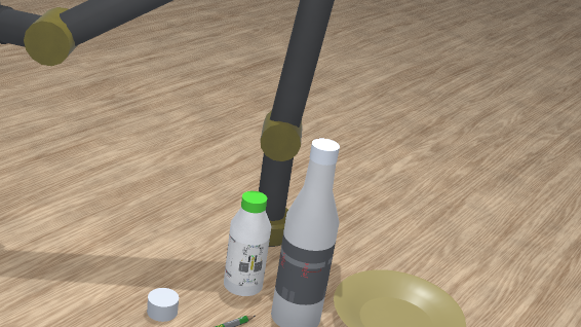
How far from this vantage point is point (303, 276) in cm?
87.8

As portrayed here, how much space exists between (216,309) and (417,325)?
0.245 meters

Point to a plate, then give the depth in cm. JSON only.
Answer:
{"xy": [399, 312], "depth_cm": 97.0}

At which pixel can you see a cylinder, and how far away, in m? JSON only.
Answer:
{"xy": [162, 304], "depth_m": 0.890}

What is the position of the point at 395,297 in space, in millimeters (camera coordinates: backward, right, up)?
(-995, 133, -170)

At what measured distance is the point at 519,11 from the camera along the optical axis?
2414 millimetres

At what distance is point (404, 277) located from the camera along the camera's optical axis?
101.3cm

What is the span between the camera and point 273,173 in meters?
1.027

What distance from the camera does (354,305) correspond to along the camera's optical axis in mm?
962

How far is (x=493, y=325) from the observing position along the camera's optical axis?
3.215ft

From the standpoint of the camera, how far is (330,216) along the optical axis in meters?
0.856

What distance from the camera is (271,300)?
3.151 ft

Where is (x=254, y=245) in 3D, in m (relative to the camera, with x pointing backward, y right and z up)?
(-0.927, -0.043, -0.097)
